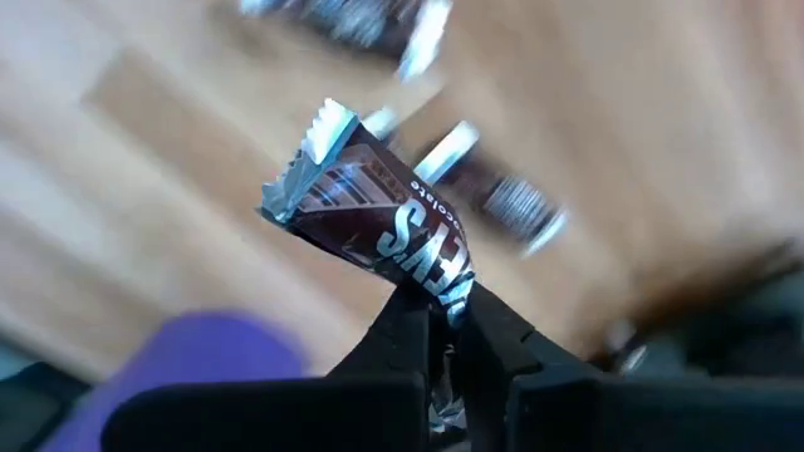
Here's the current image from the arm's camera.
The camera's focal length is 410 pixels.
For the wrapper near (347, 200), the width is 1 inch.
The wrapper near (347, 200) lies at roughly 3 inches from the camera.
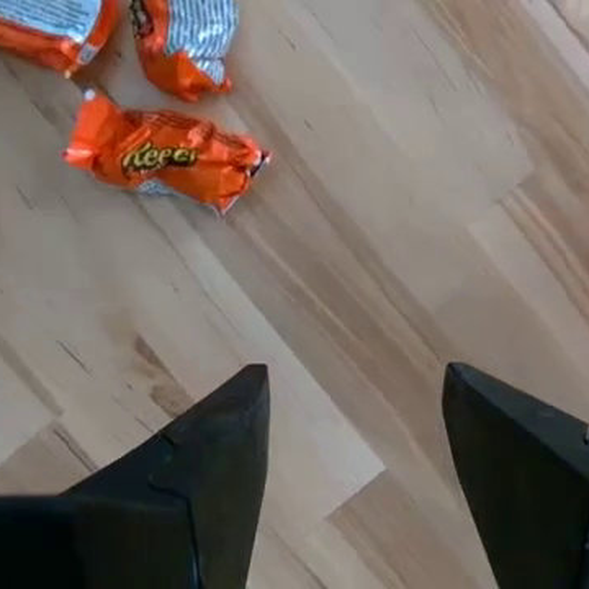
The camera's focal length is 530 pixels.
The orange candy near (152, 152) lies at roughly 8 inches from the camera.
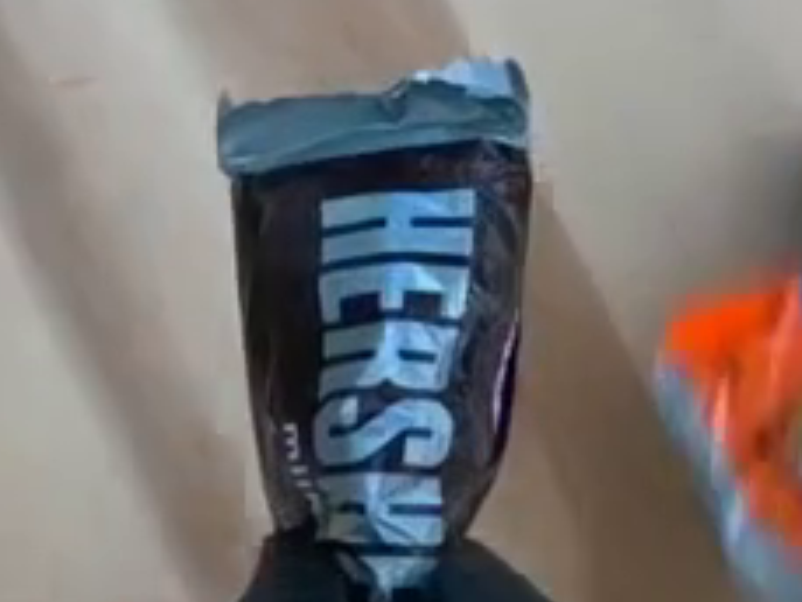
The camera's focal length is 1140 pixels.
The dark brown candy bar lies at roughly 4 inches from the camera.
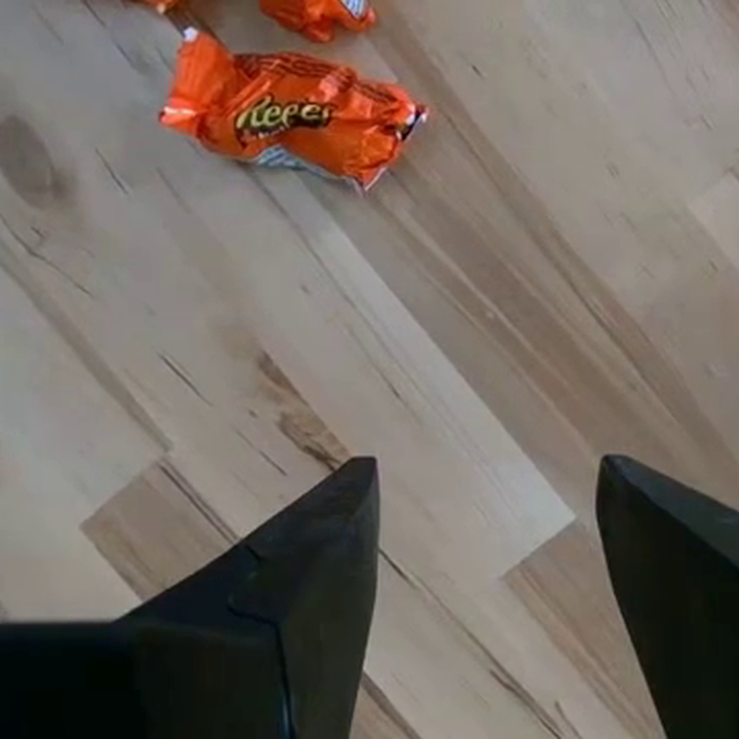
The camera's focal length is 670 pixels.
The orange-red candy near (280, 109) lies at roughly 8 inches from the camera.
